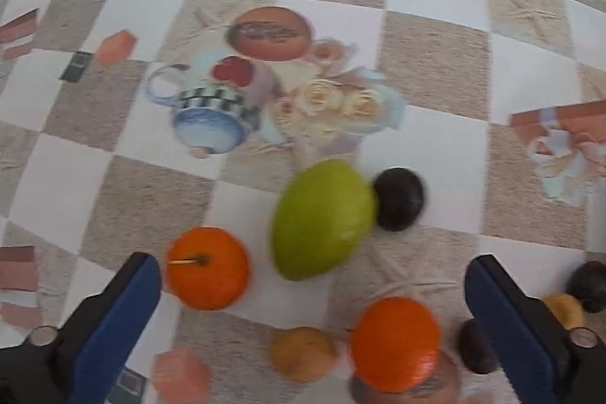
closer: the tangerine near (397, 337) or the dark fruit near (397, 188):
The tangerine.
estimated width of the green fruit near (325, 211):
1.4 inches.
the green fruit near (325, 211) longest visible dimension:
2.0 inches.
